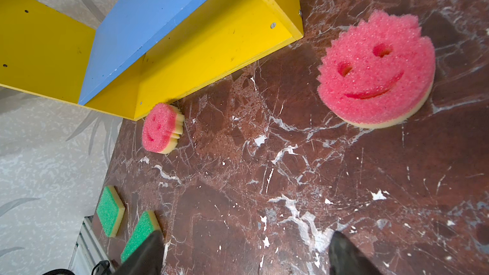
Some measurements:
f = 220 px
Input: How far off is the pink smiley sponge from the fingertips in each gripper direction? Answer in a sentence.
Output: Move the gripper 0.129 metres to the right, 0.030 metres up and 0.138 metres forward.
